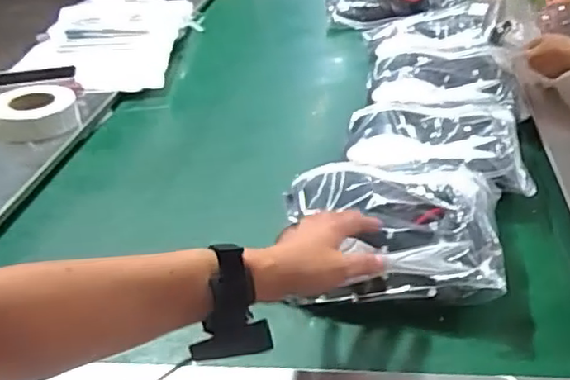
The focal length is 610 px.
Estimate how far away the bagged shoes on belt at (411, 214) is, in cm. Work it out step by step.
Edge pixels: (287, 219), (495, 214)
Physical size ≈ 25.8 cm
Size in pixels = √((495 − 287)² + (219 − 214)²) = 208 px
Distance from the camera = focal length × physical size / size in pixels = 610 × 25.8 / 208 = 75.7 cm
